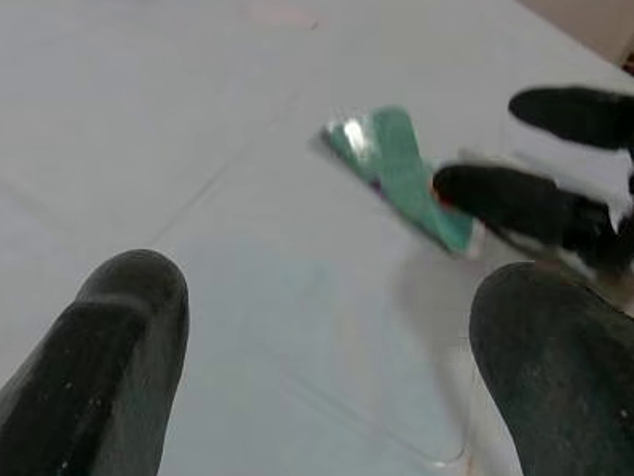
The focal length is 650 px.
> Which is nearer in depth, the spot at (237, 267) or the spot at (368, 87)?
Should be the spot at (237, 267).
> Find the depth of the spot at (561, 398).
Roughly 7.9 centimetres.
> Let me know the depth of the spot at (553, 190).
Roughly 26.7 centimetres from the viewpoint.
> Does the spot at (227, 312) sit beyond the 40 centimetres mark from the camera?
no
> Give the depth of the spot at (91, 138) relative to the camera.
About 24.5 centimetres from the camera.
> In three-dimensional space, how far apart are the spot at (553, 190) and the spot at (561, 398)?
They're about 20.3 centimetres apart.
> Checking: how far is the spot at (27, 162) from my camera right now?
22.0 centimetres or so.
